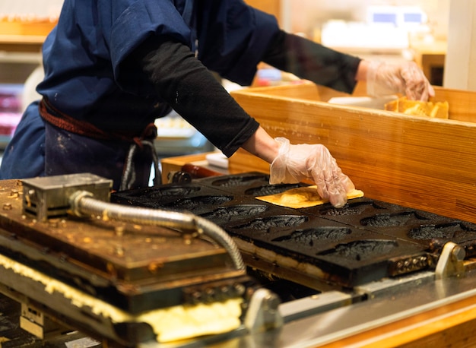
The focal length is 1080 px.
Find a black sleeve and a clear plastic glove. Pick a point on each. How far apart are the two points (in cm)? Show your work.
Black sleeve: at (195, 94), depth ≈ 201.5 cm
Clear plastic glove: at (311, 169), depth ≈ 206.4 cm
Difference in the image plane ≈ 25.9 cm
Depth difference = 206.4 − 201.5 = 4.9 cm
Distance = √(difference in the image plane² + depth difference²) = √(25.9² + 4.9²) = 26.4 cm
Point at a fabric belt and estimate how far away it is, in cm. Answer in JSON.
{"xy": [106, 135], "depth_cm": 239.3}
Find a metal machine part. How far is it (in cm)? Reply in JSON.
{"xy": [60, 192], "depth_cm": 162.2}
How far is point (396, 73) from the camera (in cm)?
260.1
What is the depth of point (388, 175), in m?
2.16
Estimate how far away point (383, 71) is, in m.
2.62
